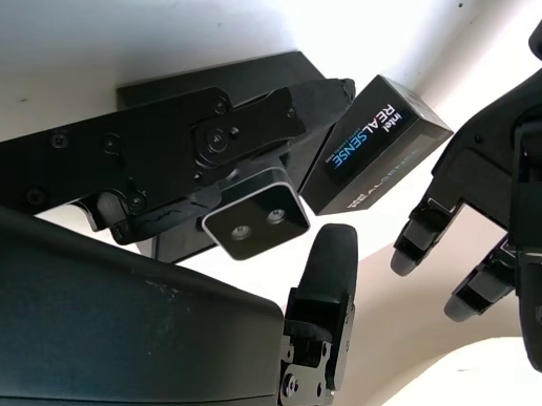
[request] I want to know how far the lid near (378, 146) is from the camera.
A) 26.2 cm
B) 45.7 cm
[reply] A
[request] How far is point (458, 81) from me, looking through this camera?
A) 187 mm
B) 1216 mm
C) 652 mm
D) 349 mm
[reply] D
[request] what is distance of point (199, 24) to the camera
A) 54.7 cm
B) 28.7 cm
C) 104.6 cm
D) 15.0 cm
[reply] D
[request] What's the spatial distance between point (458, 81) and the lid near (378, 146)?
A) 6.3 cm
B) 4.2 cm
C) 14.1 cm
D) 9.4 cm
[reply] C
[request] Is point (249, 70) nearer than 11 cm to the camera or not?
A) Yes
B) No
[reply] B
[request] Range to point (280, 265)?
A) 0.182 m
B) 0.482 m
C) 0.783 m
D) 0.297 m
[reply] B
